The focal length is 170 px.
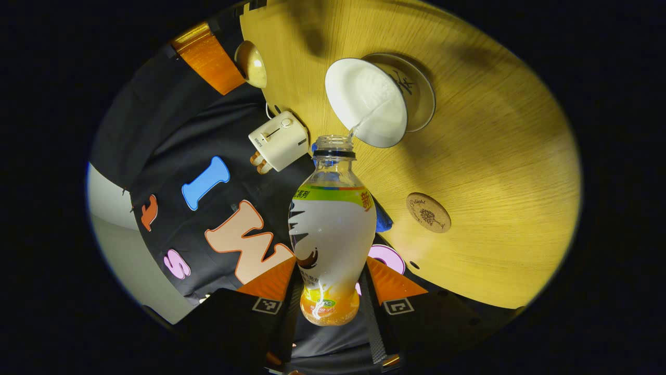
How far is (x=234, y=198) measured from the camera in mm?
559

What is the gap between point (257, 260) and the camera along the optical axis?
1.664ft

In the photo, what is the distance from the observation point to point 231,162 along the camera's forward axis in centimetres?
59.6

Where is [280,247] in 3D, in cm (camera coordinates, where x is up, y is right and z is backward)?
(-22.3, -17.8, -53.0)

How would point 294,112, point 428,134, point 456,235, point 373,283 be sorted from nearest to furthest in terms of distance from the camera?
point 373,283, point 428,134, point 456,235, point 294,112

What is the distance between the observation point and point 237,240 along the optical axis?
0.517 metres

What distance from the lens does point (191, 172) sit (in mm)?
562

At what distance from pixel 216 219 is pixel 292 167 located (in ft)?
1.255

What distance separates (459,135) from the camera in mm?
105

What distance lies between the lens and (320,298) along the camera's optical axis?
3.74 inches

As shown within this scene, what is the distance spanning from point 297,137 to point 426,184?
1.088 ft

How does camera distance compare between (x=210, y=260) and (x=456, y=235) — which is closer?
(x=456, y=235)

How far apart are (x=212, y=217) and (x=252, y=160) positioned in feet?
1.081

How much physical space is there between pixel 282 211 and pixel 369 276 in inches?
20.06

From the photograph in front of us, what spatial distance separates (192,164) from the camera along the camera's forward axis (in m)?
0.571

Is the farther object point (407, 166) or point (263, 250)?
point (263, 250)

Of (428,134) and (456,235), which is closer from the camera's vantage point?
(428,134)

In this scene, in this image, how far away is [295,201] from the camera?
0.090 meters

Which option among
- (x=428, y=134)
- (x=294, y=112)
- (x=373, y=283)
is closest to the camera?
(x=373, y=283)

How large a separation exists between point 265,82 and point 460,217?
62.1 centimetres

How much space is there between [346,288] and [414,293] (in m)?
0.046

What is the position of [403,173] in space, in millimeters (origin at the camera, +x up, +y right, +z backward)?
(28, 105, -224)

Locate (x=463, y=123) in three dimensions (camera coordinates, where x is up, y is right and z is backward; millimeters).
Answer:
(62, 108, -92)
